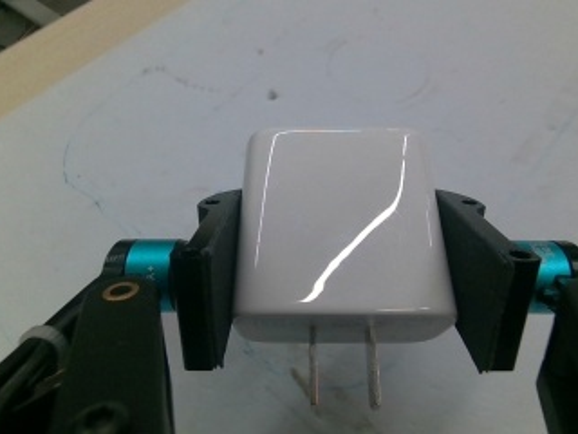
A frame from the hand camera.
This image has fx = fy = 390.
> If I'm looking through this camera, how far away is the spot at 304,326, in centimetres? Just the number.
8.8
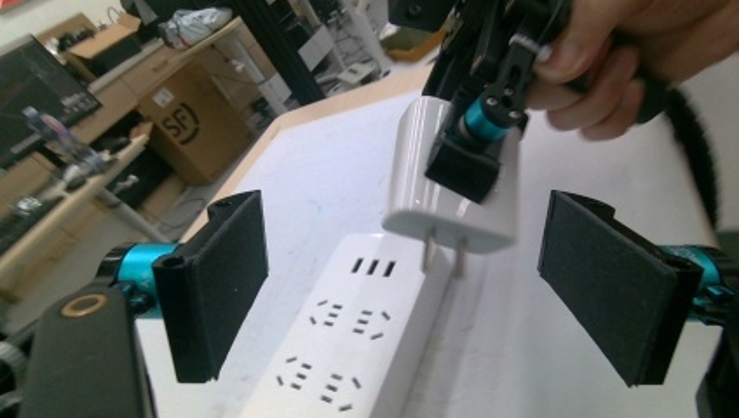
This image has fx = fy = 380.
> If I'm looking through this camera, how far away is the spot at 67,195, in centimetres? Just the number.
125.1
